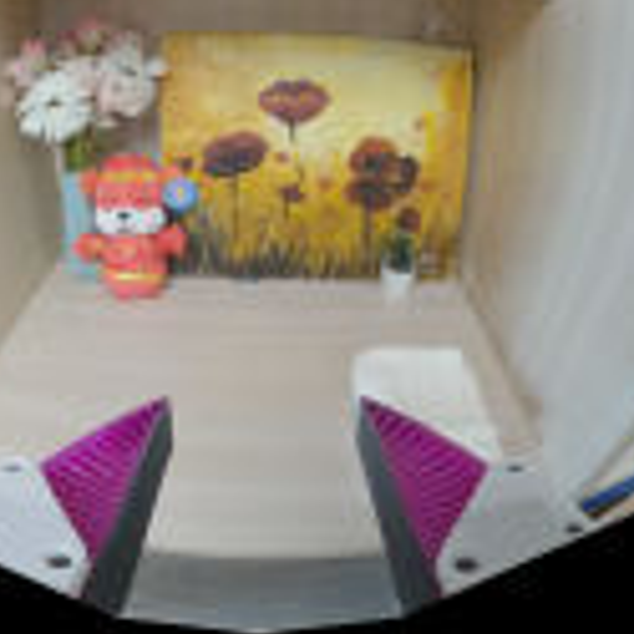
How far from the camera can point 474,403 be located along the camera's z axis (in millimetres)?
533

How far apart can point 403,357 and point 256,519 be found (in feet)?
0.85

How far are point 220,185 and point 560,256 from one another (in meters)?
0.50

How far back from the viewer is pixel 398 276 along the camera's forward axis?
0.69 m

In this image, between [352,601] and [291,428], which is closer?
[291,428]

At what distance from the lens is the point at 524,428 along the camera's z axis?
512mm

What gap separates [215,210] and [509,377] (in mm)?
511

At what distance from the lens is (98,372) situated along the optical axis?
53.9 cm

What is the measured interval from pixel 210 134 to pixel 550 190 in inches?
19.19

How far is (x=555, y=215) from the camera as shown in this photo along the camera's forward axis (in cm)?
46.3

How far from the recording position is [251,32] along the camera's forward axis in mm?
545

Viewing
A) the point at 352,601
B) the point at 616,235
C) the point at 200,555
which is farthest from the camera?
the point at 352,601

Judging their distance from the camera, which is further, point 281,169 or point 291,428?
point 281,169

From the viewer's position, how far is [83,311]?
630mm

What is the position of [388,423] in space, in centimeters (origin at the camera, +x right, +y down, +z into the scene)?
(2.4, 3.5, 14.1)

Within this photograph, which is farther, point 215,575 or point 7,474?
point 215,575

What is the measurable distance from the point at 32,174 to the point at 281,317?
0.48m

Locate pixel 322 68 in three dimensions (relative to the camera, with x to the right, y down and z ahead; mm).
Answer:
(16, -359, 578)

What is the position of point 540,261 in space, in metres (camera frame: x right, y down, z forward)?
(0.283, -0.057, 0.506)

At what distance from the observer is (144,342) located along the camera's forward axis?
595 mm

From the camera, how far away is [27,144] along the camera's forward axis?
56.7 centimetres

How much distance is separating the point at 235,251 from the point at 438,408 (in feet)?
1.31

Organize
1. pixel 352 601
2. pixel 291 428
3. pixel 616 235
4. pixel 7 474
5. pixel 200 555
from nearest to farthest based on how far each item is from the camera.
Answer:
pixel 7 474
pixel 616 235
pixel 200 555
pixel 291 428
pixel 352 601
